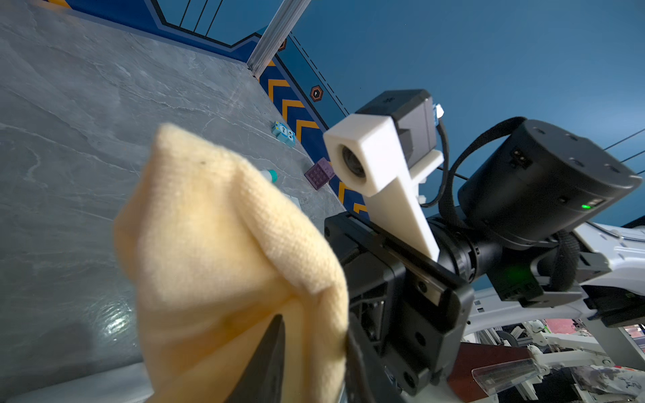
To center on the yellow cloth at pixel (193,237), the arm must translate left.
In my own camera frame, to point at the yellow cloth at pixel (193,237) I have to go up.
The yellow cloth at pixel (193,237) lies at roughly 3.1in from the camera.
